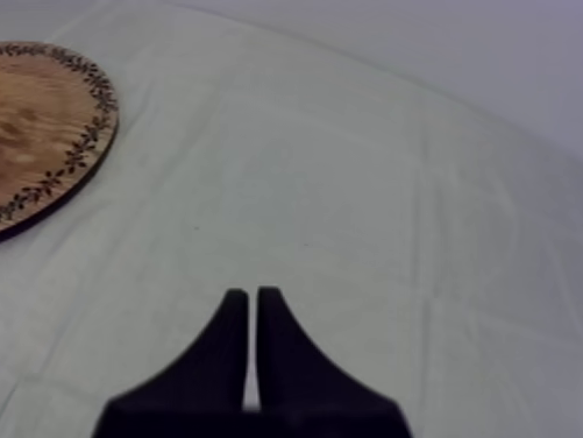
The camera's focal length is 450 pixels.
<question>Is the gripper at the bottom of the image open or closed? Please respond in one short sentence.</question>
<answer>The gripper is almost entirely closed, with only a narrow gap between its fingers.</answer>
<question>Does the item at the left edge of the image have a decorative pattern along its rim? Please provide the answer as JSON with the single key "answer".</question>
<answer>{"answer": "yes"}</answer>
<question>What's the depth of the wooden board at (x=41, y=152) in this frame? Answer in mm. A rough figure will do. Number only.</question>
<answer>346</answer>
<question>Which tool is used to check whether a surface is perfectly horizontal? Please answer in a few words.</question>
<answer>A spirit level.</answer>
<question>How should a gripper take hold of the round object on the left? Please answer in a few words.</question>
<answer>Grasp it firmly by its rim.</answer>
